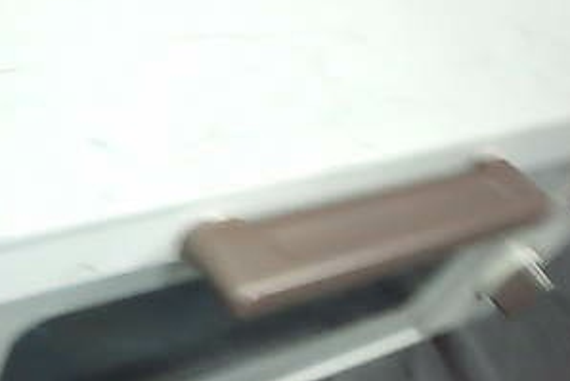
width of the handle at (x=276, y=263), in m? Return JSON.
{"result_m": 0.025}
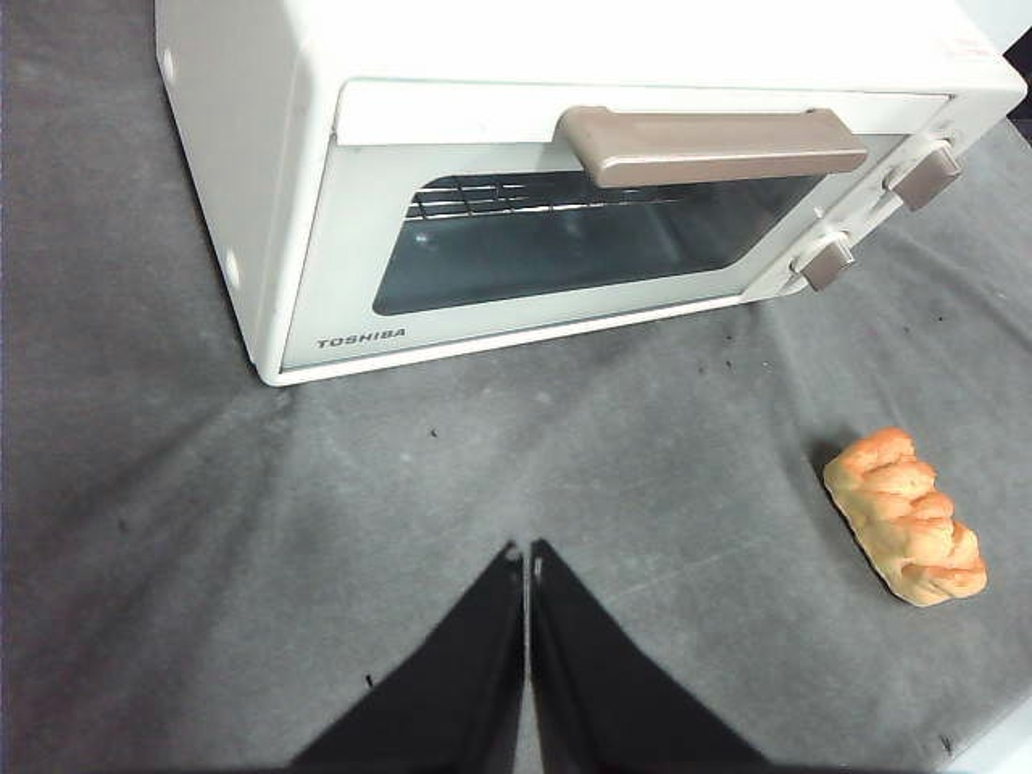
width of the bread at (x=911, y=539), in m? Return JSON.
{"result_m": 0.056}
